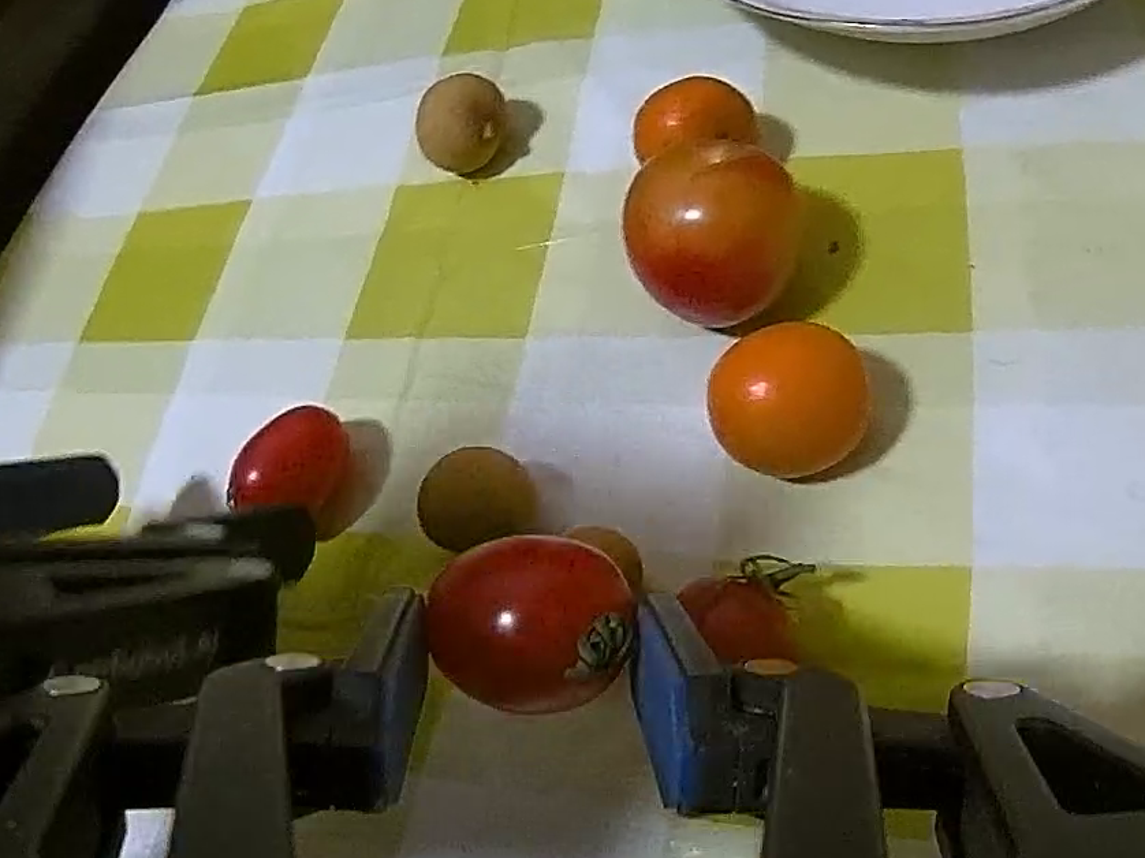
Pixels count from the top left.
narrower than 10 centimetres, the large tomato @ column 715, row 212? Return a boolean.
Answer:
true
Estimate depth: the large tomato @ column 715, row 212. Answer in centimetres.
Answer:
about 21.7 centimetres
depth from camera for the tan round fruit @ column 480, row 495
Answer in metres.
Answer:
about 0.222 metres
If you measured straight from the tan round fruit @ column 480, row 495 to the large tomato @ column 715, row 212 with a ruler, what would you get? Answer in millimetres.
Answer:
about 80 millimetres
